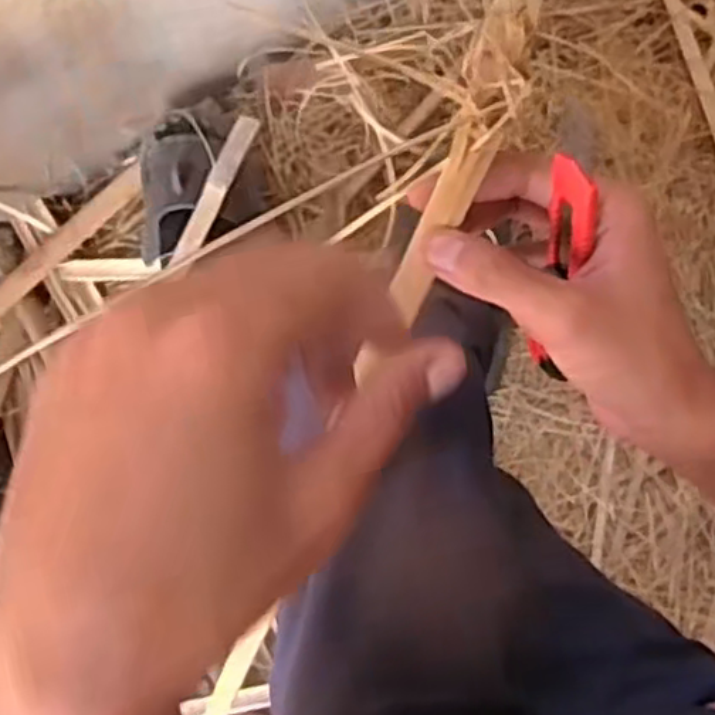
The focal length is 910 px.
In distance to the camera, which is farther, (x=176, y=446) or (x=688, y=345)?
(x=688, y=345)

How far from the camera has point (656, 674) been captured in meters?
0.566

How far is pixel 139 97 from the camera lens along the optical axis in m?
1.102

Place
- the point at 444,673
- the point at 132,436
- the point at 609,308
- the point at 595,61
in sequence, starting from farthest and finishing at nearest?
the point at 595,61
the point at 444,673
the point at 609,308
the point at 132,436

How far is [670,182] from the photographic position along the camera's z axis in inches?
40.09

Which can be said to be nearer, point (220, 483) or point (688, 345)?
point (220, 483)

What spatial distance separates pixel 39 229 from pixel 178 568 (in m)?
1.008

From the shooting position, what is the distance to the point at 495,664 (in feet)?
1.721

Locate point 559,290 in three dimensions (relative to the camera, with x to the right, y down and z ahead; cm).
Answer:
(8.0, -2.6, 35.5)

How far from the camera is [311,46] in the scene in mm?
1107

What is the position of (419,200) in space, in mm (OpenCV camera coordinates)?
(26, -64, 374)

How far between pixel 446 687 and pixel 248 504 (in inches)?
13.35

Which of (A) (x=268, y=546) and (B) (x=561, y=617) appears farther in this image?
(B) (x=561, y=617)

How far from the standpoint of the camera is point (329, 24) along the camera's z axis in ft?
3.611

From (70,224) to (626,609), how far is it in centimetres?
80.6

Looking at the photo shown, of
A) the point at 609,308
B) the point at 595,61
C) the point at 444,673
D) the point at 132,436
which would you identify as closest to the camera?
the point at 132,436

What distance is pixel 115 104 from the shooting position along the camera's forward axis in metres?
1.084

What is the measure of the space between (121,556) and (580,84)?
951 mm

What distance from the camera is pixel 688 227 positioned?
992 mm

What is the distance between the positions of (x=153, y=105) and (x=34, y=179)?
0.162 metres

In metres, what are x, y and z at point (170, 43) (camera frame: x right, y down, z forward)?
(-0.206, -0.350, 1.059)

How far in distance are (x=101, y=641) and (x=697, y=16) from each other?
1.094 m

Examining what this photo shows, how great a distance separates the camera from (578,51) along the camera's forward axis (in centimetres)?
108.9
